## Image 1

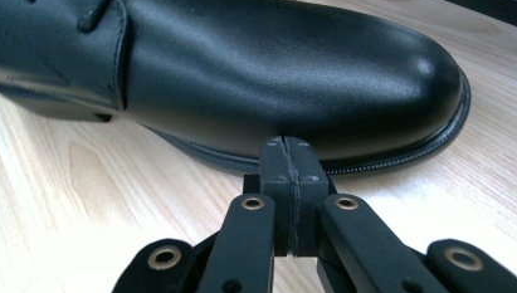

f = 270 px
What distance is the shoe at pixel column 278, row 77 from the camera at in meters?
I'd estimate 0.096 metres.
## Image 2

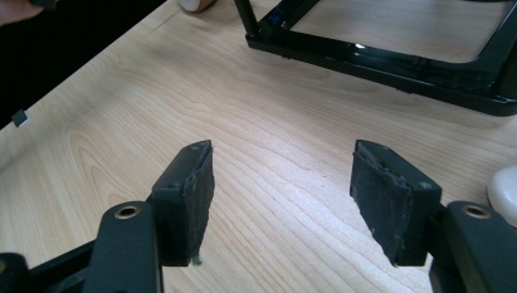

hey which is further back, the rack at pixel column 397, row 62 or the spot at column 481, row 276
My answer is the rack at pixel column 397, row 62.
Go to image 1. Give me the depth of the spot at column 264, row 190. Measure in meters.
That's 0.078 metres.
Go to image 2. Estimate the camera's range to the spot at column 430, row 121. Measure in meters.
That's 0.197 metres.
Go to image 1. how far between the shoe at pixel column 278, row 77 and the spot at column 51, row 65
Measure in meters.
Looks like 0.100 metres.
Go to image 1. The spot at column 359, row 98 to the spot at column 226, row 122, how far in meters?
roughly 0.049 metres
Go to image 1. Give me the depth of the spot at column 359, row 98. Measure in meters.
I'd say 0.092 metres.
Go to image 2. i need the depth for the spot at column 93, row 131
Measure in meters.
Close to 0.345 metres.
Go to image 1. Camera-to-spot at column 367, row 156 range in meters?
About 0.106 metres from the camera.
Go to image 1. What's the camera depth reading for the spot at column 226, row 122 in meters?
Around 0.107 metres.
